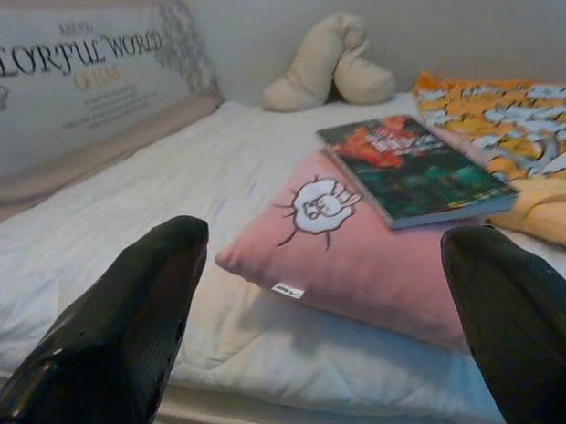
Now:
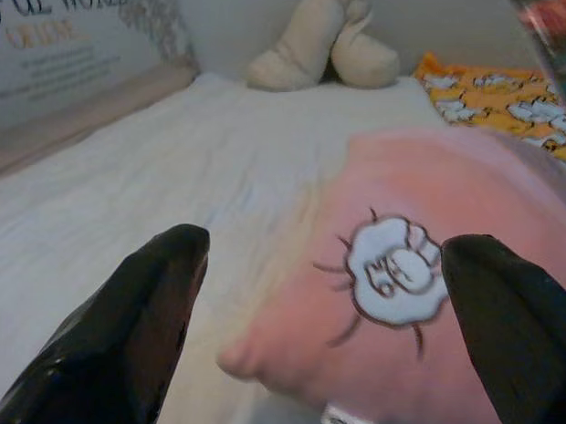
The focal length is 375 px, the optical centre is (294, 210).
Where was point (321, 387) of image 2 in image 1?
[272, 270]
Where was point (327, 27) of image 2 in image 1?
[328, 55]
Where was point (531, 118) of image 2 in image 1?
[501, 120]
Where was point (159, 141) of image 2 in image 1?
[187, 156]
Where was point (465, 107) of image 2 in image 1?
[446, 114]
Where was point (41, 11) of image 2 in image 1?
[98, 61]
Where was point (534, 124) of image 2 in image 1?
[499, 124]
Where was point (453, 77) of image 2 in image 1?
[445, 90]
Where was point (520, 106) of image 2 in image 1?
[496, 111]
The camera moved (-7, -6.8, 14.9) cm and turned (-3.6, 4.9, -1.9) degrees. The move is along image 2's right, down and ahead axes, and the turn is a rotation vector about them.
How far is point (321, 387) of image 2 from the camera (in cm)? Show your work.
In image 1: (272, 270)
Lens distortion: small
With the camera's turn undone = (272, 270) rotated by (3.6, -4.9, 1.9) degrees = (238, 245)
Shift in y = 245 - 387 = -142 px
Pixels from centre = 245 - 210 = 35 px
Depth = (focal length × move down - pixels from centre × move ahead) / shift = (375 × (-6.8) - 35 × 14.9) / (-142) = (-2550 - 521.5) / (-142) = -3071.5 / (-142) = 21.6 cm
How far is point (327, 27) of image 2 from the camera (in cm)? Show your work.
In image 1: (328, 55)
Lens distortion: small
With the camera's turn undone = (328, 55) rotated by (3.6, -4.9, 1.9) degrees = (302, 28)
Shift in x = 302 - 327 = -25 px
Pixels from centre = 302 - 294 = 8 px
Depth = (focal length × move right - pixels from centre × move ahead) / shift = (375 × (-7) - 8 × 14.9) / (-25) = (-2625 - 119.2) / (-25) = -2744.2 / (-25) = 109.8 cm
